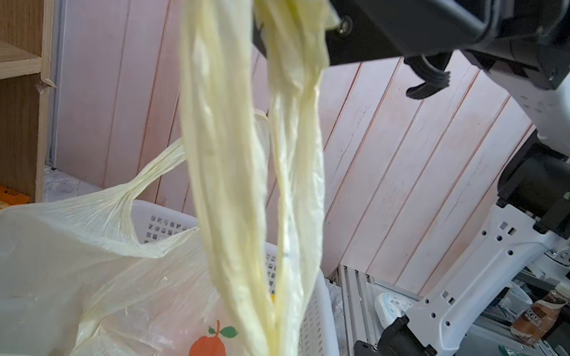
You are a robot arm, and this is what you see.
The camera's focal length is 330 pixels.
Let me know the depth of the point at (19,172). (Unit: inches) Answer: 12.1 inches
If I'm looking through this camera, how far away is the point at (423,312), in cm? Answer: 42.9 centimetres
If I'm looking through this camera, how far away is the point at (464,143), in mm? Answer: 686 millimetres
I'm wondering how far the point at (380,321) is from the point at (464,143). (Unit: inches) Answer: 15.1 inches
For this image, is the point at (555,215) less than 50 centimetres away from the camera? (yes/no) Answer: yes
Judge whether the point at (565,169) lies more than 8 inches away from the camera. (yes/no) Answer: yes
